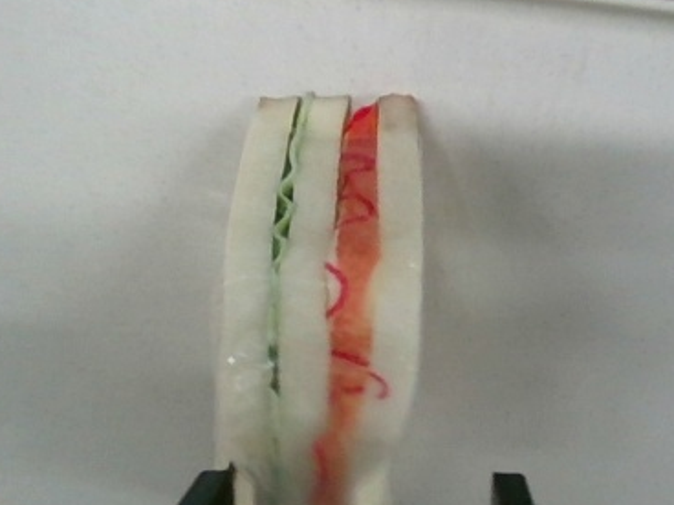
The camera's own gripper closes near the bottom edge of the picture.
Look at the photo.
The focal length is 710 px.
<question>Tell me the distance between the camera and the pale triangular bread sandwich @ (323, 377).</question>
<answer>approx. 14.5 cm</answer>
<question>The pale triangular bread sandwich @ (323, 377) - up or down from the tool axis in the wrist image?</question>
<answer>up</answer>
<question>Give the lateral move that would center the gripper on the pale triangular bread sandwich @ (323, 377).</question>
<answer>0.7 cm left</answer>
